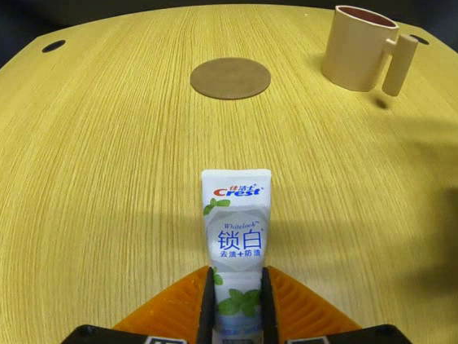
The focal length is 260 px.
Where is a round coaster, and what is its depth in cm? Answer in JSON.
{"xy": [229, 78], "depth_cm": 26.6}
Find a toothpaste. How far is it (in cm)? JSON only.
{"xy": [235, 188], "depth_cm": 14.1}
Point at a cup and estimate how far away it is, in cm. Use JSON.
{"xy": [362, 37], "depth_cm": 21.3}
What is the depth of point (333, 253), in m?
0.15
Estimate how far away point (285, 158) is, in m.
0.20
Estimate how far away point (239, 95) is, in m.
0.25
